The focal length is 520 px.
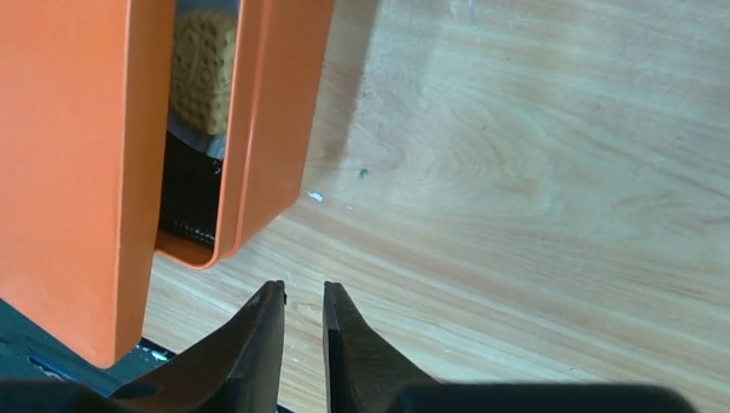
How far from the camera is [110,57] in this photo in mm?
139

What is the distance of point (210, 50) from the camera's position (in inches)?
7.71

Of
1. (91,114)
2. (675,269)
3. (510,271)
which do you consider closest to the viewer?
(91,114)

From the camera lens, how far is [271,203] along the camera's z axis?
0.666ft

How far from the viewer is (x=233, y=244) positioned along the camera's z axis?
187 mm

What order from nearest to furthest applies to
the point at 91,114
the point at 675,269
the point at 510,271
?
the point at 91,114
the point at 675,269
the point at 510,271

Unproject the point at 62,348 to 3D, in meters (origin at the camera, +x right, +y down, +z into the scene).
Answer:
(-0.215, 0.101, 0.349)

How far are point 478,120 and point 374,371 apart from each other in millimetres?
130

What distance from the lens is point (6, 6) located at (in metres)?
0.15

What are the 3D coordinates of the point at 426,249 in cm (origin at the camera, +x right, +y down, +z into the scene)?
(2.5, 1.8, 21.9)

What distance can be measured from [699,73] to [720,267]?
0.218 ft

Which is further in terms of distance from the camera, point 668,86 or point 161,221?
point 161,221

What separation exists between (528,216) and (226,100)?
0.12 meters

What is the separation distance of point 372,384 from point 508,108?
135 mm

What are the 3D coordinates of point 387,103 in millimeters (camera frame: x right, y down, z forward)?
(8, -39, 201)

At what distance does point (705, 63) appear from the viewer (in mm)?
163

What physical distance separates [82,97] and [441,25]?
0.12m

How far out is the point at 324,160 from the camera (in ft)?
0.72

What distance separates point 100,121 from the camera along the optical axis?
0.492ft

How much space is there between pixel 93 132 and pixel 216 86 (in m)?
0.06

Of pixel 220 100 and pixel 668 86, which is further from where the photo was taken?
pixel 220 100

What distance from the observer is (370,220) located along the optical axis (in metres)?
0.22
